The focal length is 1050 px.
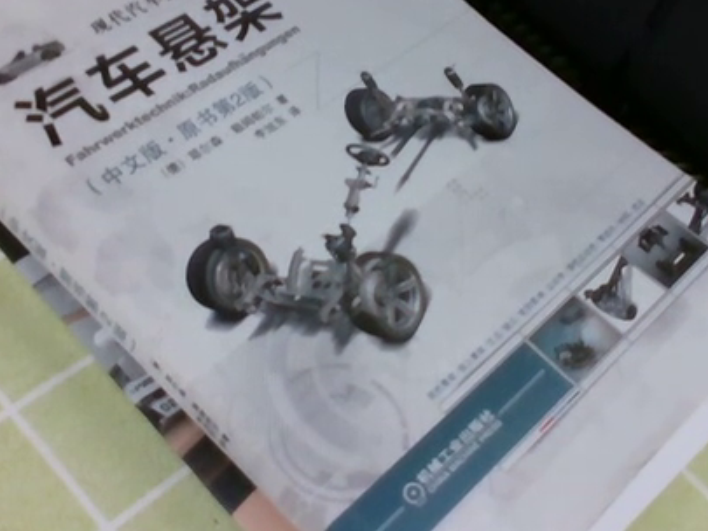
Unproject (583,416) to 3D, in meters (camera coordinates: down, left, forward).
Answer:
(0.047, -0.070, 0.325)

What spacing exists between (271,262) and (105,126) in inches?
2.86

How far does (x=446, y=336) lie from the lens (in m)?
0.330

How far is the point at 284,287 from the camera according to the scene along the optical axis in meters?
0.328

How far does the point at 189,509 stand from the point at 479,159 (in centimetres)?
15.5

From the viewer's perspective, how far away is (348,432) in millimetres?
307

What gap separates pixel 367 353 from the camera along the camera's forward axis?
0.321 metres

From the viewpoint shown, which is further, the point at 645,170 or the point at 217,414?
the point at 645,170

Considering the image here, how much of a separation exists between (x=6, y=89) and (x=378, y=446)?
0.552 ft

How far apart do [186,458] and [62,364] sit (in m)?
0.056

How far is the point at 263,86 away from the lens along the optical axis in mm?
370

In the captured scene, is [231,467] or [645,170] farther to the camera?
[645,170]

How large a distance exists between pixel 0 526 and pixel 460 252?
0.163 m

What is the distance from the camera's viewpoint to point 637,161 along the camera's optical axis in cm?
38.1

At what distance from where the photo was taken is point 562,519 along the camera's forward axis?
1.003 ft

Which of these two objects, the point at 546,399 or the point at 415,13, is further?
the point at 415,13

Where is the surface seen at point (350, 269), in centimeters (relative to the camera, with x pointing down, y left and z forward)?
(0.1, 0.1, 33.6)

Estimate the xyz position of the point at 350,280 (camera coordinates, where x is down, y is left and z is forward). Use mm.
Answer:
(5, 1, 334)

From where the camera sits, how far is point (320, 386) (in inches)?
12.30

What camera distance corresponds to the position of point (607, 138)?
0.385 m

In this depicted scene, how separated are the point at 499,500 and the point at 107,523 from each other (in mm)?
114
